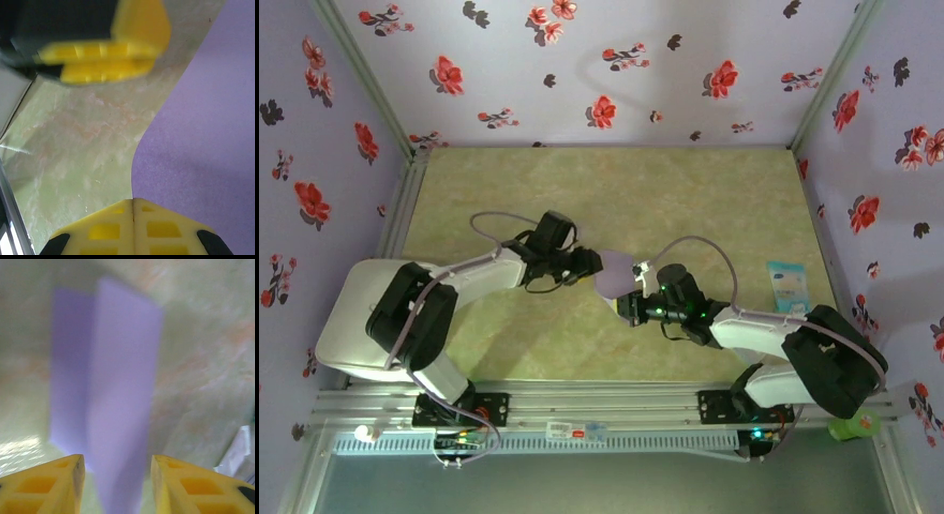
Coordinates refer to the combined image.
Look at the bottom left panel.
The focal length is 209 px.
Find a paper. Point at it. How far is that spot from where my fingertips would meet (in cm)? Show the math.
Where the fingertips would meet: pixel (117, 451), depth ≈ 9.5 cm
Paper: pixel (120, 391), depth ≈ 17.6 cm
Forward = object depth − fingertip depth = 17.6 − 9.5 = 8.1 cm
Right of the fingertips ≈ 0.4 cm
Down from the fingertips ≈ -2.5 cm
Distance = √(forward² + right² + down²) = √(8.1² + 0.4² + (-2.5)²) = 8.5 cm
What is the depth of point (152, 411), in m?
0.21
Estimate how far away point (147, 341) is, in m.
0.18
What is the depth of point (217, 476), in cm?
6.9
